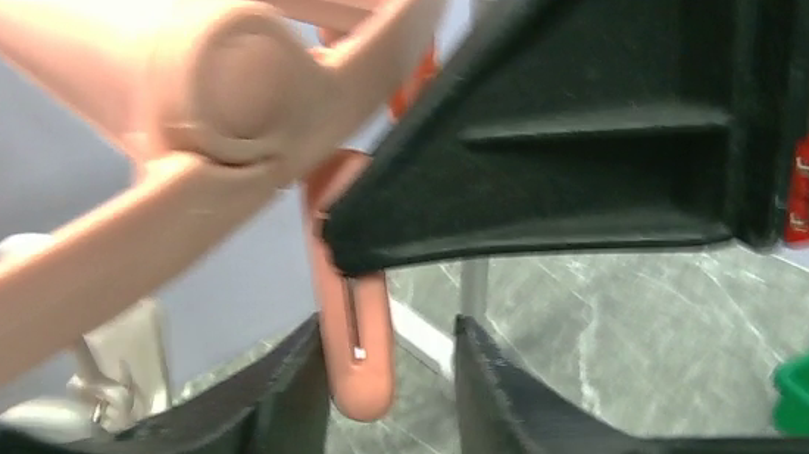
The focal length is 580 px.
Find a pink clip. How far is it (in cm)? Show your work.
Position in the image: (355, 304)
Edge pixels: (317, 290), (385, 280)
Size in the image = √((385 - 317)² + (290 - 280)²) = 69 px
Actual size ≈ 1.5 cm
Depth = focal length × actual size / size in the image = 580 × 1.5 / 69 = 12.6 cm
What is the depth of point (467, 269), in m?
0.471
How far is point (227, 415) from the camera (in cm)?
8.2
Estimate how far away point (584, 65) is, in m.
0.109
